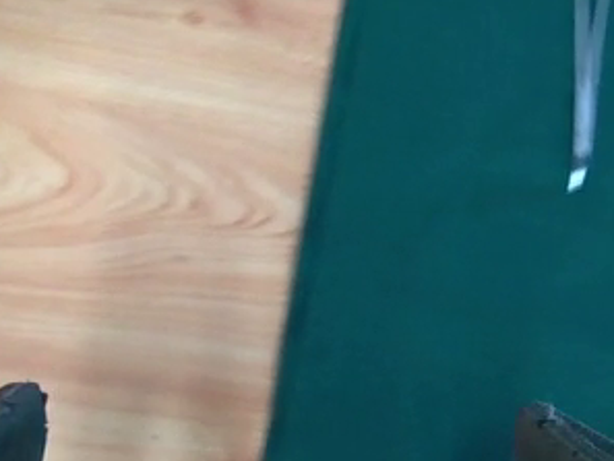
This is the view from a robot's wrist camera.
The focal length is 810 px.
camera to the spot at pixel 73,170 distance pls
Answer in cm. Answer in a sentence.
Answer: The depth of the spot at pixel 73,170 is 28.4 centimeters.
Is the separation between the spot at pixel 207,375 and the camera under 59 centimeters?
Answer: yes
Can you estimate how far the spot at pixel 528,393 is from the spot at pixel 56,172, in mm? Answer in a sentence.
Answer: Between the spot at pixel 56,172 and the spot at pixel 528,393, the distance is 184 millimeters.
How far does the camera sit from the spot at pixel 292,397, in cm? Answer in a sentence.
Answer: The z-distance from the camera to the spot at pixel 292,397 is 27.1 centimeters.
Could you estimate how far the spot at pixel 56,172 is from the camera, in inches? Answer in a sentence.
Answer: The spot at pixel 56,172 is at a depth of 11.1 inches.
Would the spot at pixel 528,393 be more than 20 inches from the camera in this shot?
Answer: no
